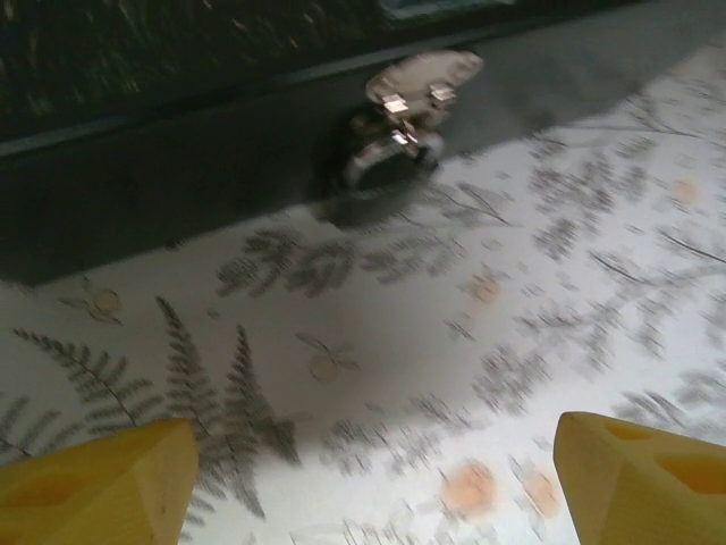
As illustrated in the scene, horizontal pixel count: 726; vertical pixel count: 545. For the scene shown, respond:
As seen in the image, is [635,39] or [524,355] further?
[524,355]

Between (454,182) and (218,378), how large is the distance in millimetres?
108

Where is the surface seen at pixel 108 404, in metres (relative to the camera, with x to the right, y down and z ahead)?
(-0.082, 0.041, 0.138)

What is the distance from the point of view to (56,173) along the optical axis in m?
0.073

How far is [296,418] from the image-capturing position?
146 millimetres

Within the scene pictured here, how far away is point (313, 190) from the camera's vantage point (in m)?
0.140

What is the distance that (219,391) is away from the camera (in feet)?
0.472

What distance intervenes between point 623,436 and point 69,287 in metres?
0.156

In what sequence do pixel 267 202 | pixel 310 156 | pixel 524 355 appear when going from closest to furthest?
pixel 310 156 → pixel 267 202 → pixel 524 355

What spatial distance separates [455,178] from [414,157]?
5.6 cm

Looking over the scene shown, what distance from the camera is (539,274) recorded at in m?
0.166

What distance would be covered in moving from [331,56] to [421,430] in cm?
12.3

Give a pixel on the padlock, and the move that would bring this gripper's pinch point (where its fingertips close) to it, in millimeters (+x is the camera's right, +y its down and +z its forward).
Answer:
[404, 112], offset (6, -69, 1)

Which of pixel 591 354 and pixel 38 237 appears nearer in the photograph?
pixel 38 237

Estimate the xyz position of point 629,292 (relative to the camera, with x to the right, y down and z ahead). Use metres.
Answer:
(0.102, 0.007, 0.170)

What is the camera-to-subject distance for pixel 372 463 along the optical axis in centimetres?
14.8

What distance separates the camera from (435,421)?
15.3 cm

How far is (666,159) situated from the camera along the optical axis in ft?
0.593
